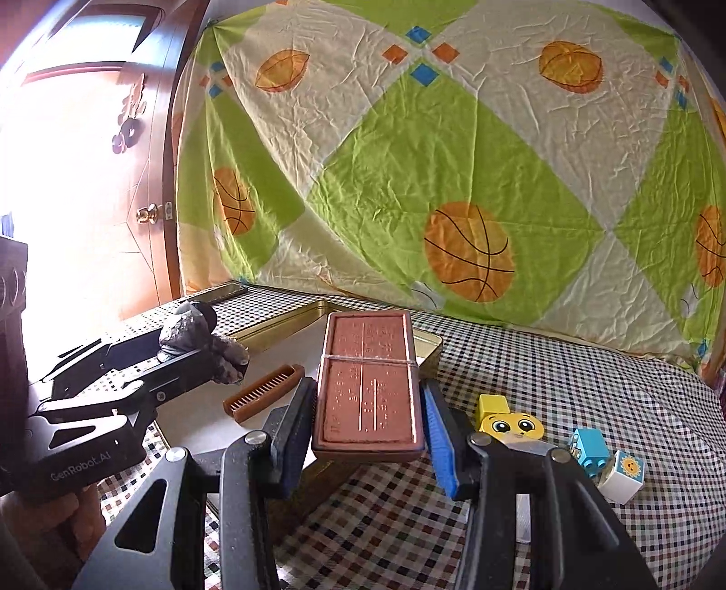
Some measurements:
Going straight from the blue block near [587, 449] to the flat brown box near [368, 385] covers 217 mm.
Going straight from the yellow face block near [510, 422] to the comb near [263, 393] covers 234 mm.
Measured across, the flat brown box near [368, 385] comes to 41 mm.
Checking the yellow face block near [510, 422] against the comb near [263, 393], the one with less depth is the yellow face block.
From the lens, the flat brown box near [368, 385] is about 111 mm away.
